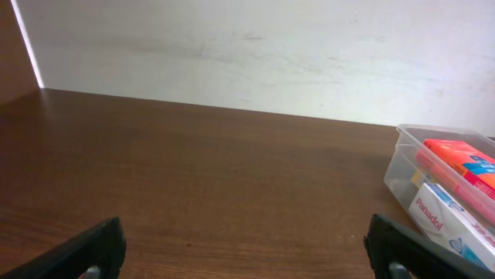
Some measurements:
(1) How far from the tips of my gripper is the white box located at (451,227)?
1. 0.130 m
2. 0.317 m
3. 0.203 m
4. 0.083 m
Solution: 2
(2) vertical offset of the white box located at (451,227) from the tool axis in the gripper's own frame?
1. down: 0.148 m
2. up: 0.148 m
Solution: 1
